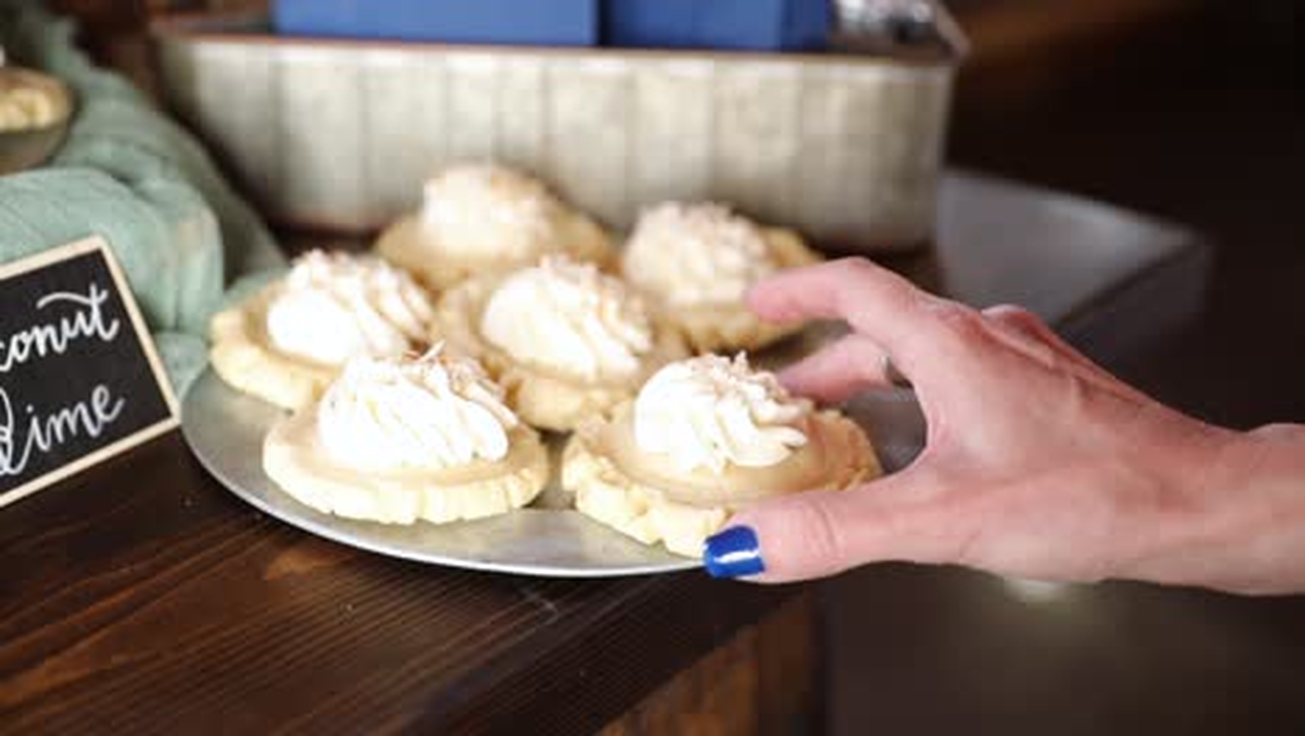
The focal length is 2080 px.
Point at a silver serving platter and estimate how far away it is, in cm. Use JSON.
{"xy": [506, 533], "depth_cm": 55.6}
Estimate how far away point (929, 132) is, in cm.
75.3
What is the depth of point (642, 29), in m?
0.774
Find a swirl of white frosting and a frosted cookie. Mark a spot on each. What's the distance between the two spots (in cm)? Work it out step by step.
Swirl of white frosting: at (414, 414), depth: about 56.6 cm
Frosted cookie: at (706, 453), depth: about 56.8 cm
Offset across the image: about 8.0 cm
Depth offset = 56.8 - 56.6 = 0.2 cm
Total distance = sqrt(offset across the image^2 + depth offset^2) = sqrt(8.0^2 + 0.2^2) = 8.0 cm
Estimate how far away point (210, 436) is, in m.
0.603
